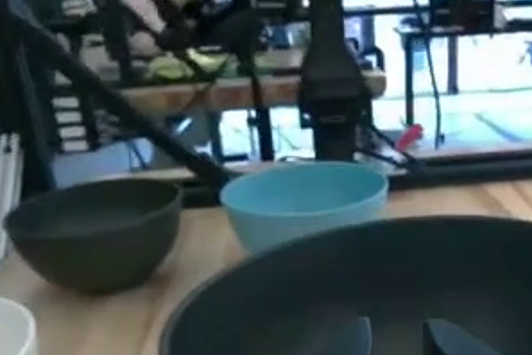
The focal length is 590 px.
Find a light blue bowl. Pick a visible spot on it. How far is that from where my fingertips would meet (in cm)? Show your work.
Where the fingertips would meet: at (411, 340), depth ≈ 10.9 cm
Light blue bowl: at (316, 190), depth ≈ 58.0 cm
Forward = object depth − fingertip depth = 58.0 − 10.9 = 47.1 cm
Right of the fingertips ≈ -4.9 cm
Down from the fingertips ≈ -6.8 cm
Distance = √(forward² + right² + down²) = √(47.1² + (-4.9)² + (-6.8)²) = 47.8 cm
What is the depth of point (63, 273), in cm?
47.6
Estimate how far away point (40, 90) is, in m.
0.664
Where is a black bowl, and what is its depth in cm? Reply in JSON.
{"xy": [101, 248], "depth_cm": 46.3}
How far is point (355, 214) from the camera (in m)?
0.476
